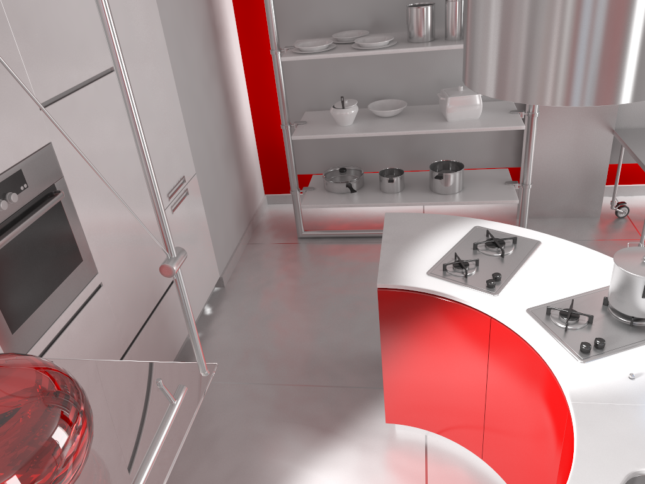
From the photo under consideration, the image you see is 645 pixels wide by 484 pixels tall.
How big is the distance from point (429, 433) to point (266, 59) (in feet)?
9.95

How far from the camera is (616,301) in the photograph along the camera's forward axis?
1848 mm

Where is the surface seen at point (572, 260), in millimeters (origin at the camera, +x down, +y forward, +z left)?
(73, 2207, -989)

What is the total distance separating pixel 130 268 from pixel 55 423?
7.30ft

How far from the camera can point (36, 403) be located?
0.55 m

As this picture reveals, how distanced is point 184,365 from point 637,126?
4047mm

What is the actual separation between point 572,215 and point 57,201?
3.59 metres

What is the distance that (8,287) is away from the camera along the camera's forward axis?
1894mm

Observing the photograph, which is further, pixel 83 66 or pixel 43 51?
pixel 83 66

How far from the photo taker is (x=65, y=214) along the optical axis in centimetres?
220

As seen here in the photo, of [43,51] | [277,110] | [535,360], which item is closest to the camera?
[535,360]

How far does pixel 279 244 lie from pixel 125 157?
1838 mm

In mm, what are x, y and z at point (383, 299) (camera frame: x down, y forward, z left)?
(231, 2237, -243)

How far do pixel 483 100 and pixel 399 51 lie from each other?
0.94 meters

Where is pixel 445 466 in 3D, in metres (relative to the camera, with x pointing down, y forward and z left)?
(0.99, 2.47, -0.54)

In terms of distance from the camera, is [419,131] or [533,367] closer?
[533,367]

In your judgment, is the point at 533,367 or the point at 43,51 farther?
the point at 43,51

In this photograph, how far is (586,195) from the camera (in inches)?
163

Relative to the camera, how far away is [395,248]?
2.42 meters

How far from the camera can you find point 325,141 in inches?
169

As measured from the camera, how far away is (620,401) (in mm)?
1583

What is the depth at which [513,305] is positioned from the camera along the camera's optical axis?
78.8 inches

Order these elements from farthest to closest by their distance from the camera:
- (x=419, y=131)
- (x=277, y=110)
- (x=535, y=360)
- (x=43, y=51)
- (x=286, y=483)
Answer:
(x=277, y=110) > (x=419, y=131) > (x=286, y=483) > (x=43, y=51) > (x=535, y=360)
